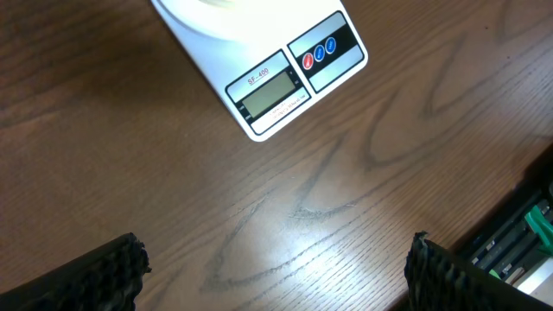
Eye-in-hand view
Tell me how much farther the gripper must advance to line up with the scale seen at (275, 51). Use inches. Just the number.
8

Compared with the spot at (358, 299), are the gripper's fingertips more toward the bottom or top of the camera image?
top

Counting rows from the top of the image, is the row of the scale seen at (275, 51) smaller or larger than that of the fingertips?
smaller

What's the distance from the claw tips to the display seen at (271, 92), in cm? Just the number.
20

